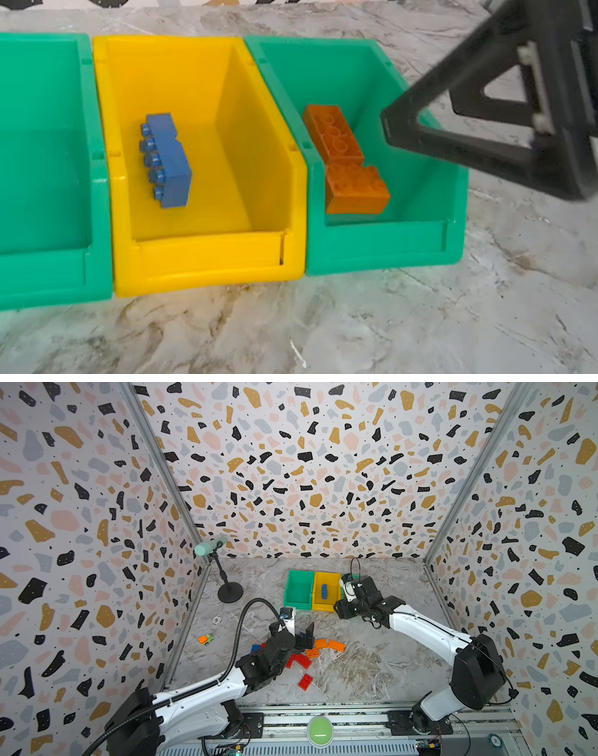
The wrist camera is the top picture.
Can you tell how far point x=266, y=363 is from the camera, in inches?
roughly 12.6 in

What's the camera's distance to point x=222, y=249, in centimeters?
roughly 30.9 cm

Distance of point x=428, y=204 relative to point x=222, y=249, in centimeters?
roughly 16.9 cm

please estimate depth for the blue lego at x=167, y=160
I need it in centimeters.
roughly 35.7 cm

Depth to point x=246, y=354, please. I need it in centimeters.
roughly 31.8 cm

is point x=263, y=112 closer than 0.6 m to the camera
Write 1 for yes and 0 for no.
1

